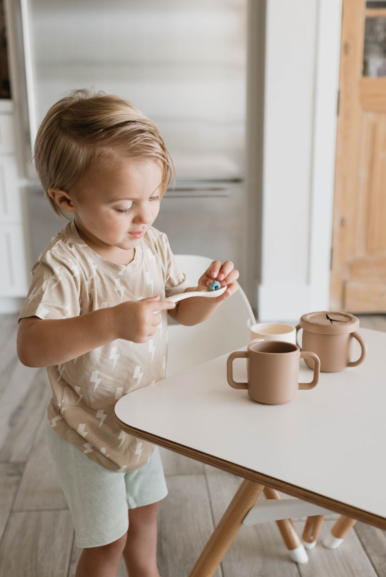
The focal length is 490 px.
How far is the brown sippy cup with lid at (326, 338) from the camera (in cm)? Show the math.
Opposite edges: (302, 341), (364, 341)
Physical size ≈ 8.9 cm
Size in pixels = 364 - 302 = 62 px
Depth = focal length · physical size / size in pixels = 490 · 8.9 / 62 = 70.3 cm
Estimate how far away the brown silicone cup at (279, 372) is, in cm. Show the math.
Opposite edges: (226, 372), (320, 372)
Physical size ≈ 11.2 cm
Size in pixels = 320 - 226 = 94 px
Depth = focal length · physical size / size in pixels = 490 · 11.2 / 94 = 58.4 cm
